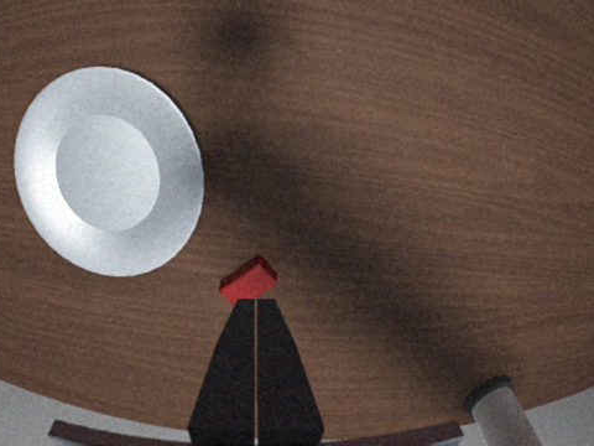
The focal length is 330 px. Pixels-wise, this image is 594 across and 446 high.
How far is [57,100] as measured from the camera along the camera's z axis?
21.1cm

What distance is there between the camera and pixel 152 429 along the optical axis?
504mm

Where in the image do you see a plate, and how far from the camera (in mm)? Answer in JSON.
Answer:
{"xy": [109, 171], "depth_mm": 251}

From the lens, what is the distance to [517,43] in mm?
236

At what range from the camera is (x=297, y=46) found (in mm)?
230

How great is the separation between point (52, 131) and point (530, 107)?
1.470ft

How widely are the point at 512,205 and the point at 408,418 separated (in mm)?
351

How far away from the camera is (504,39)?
0.234 metres

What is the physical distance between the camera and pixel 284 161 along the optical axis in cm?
26.7

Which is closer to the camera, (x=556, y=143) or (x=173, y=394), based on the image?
(x=556, y=143)

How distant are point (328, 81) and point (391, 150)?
7.8 cm

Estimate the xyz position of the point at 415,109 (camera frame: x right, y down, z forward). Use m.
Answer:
(0.101, -0.094, 0.257)

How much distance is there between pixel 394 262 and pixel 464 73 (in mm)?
188

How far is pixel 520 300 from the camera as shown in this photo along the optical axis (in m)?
0.360

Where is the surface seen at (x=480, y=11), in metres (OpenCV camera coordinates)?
(0.169, -0.184, 0.224)

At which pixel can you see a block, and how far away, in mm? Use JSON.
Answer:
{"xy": [249, 280], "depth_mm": 285}

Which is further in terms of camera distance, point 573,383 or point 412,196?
point 573,383

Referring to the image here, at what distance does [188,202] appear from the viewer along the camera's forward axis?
25.8cm

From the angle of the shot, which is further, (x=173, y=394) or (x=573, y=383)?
(x=573, y=383)
